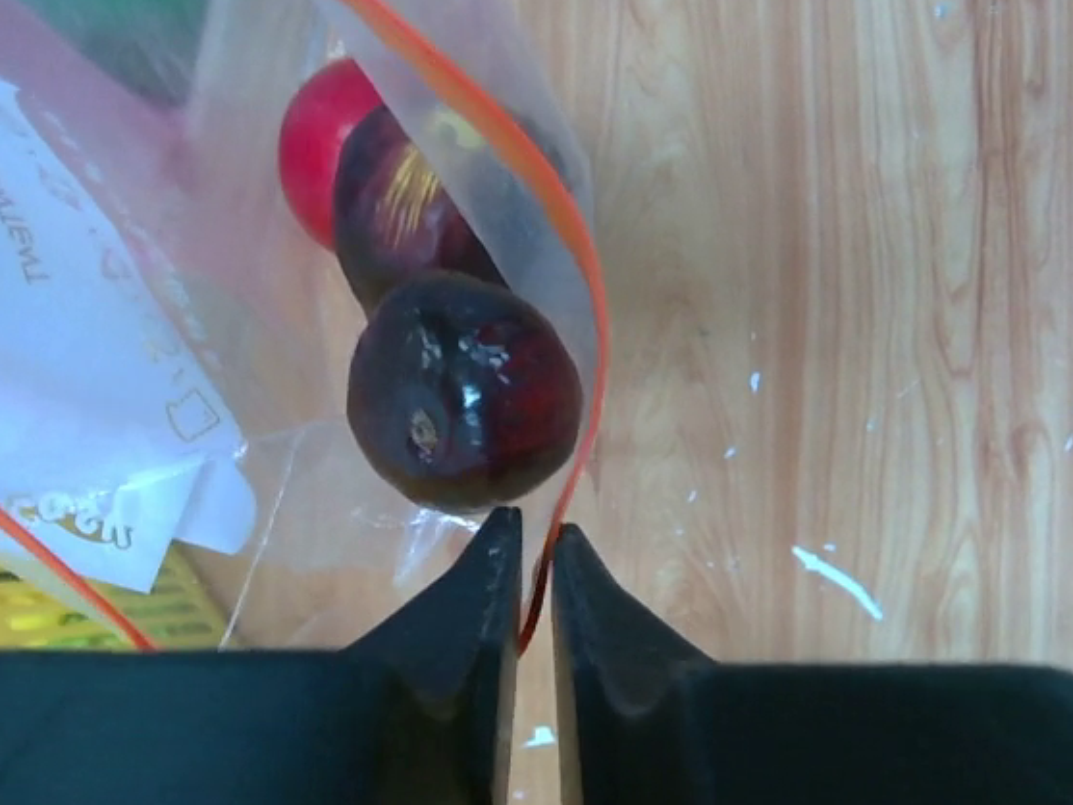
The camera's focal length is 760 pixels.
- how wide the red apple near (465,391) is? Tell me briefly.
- It measures about 1.9 inches.
